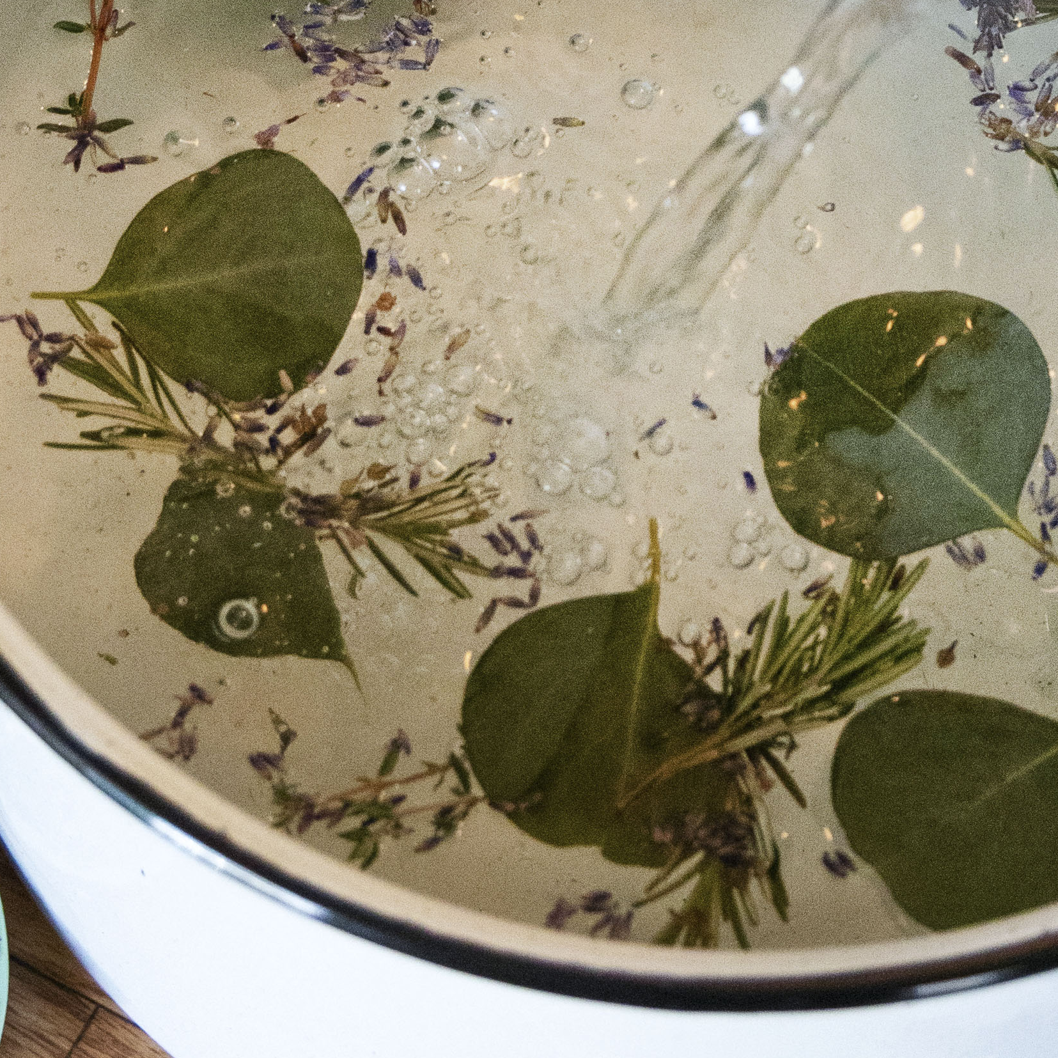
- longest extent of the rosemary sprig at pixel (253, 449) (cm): 10
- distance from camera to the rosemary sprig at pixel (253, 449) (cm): 81
